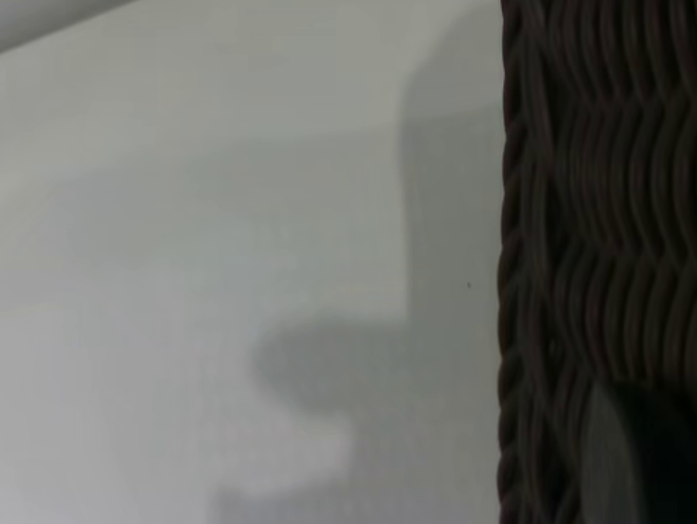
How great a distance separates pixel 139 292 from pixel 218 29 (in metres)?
0.116

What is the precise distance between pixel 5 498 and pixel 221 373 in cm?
9.2

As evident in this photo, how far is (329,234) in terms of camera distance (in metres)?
0.347

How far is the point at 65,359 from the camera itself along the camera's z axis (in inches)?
13.55

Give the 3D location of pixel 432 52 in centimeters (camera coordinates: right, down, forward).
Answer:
(3.4, -8.6, 35.9)

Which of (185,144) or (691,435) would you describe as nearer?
(691,435)

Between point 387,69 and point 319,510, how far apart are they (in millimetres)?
176

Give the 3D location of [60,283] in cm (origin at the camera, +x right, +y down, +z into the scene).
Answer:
(-11.4, 0.9, 35.1)

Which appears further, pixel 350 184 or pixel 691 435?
pixel 350 184

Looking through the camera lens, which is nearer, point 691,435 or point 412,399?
point 691,435

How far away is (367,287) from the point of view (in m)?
0.341

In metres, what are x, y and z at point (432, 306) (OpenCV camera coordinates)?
(0.032, 0.017, 0.337)

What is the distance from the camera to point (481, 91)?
35.4cm

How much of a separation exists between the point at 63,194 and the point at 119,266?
1.55 inches

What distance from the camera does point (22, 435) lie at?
0.339 meters

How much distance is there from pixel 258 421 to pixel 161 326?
0.054 meters

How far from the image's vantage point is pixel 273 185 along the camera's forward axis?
0.353 metres

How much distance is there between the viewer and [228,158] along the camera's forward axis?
1.171ft

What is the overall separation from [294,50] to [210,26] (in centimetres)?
3.8

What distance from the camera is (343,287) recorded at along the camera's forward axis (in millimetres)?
342

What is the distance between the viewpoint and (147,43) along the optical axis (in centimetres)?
37.1
